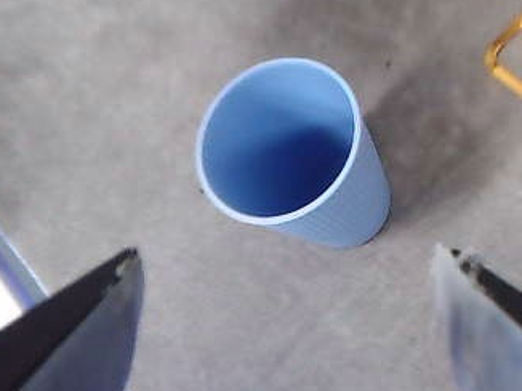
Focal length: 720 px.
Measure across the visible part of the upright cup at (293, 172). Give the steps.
Real size ~ 8.3 cm
Endpoints: (277, 232), (323, 65)
Size in the image = sqrt((323 - 277)**2 + (232 - 65)**2) = 173 px
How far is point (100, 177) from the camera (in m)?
0.498
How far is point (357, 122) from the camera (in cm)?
32.3
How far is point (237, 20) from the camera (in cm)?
51.0
